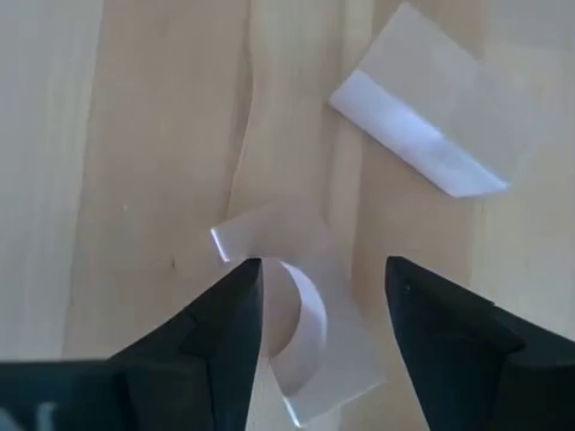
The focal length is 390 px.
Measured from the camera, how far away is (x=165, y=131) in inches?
5.15

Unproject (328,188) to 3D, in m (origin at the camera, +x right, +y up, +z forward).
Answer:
(0.015, 0.010, 0.140)

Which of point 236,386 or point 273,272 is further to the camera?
point 273,272

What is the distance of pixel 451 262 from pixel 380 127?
0.06 meters

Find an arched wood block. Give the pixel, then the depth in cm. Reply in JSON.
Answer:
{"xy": [294, 319], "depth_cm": 13.7}

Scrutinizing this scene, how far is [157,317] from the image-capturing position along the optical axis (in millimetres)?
128

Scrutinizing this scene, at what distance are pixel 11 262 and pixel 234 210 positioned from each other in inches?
2.84

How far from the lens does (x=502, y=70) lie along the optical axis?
0.15m

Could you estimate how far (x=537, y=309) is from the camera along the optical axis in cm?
15.5

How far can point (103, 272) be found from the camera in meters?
0.13

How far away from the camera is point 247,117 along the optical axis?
0.14m

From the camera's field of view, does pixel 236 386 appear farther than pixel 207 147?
No

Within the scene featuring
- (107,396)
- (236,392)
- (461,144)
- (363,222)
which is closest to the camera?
(107,396)

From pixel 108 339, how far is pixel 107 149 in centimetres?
6.2

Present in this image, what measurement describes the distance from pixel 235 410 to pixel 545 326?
0.451 ft

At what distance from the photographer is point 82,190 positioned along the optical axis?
125 mm

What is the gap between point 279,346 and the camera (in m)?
0.14

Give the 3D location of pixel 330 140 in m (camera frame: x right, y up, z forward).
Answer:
(0.015, 0.027, 0.141)
